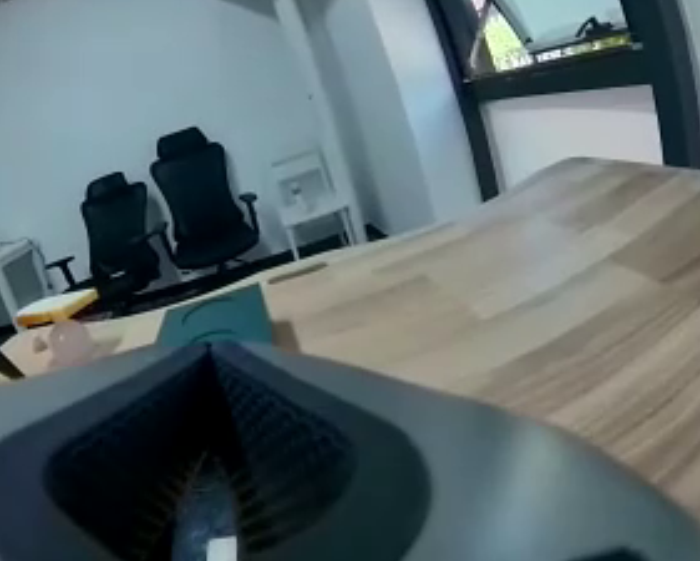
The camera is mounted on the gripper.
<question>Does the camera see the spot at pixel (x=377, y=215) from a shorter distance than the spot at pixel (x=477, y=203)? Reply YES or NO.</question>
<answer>NO</answer>
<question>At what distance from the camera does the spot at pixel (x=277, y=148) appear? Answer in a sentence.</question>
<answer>The range from the camera to the spot at pixel (x=277, y=148) is 2.48 m.</answer>
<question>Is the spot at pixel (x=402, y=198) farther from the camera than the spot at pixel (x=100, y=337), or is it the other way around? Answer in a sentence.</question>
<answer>Between the spot at pixel (x=100, y=337) and the spot at pixel (x=402, y=198), the one that lies farther from the camera is the spot at pixel (x=402, y=198).</answer>
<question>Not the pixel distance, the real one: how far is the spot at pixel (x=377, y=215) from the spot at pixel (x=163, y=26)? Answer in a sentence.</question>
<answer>Going straight from the spot at pixel (x=377, y=215) to the spot at pixel (x=163, y=26) covers 2.01 m.</answer>
